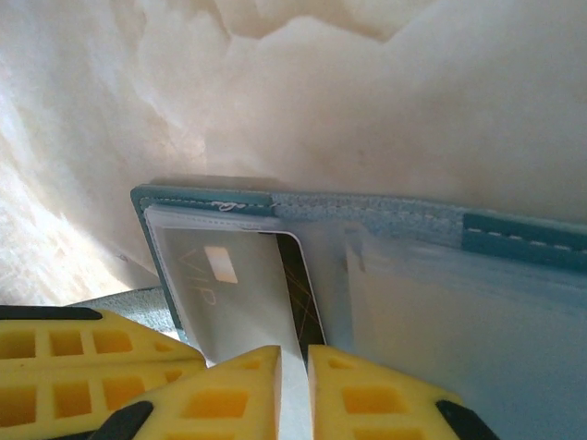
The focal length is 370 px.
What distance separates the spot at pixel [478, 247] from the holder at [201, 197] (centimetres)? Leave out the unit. 7
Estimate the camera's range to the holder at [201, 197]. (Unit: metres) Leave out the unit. 0.10
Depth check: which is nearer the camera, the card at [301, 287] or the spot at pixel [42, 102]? card at [301, 287]
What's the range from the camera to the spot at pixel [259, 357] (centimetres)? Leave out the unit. 8
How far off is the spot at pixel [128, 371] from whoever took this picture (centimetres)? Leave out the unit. 10
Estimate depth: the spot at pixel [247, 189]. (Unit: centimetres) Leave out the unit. 9
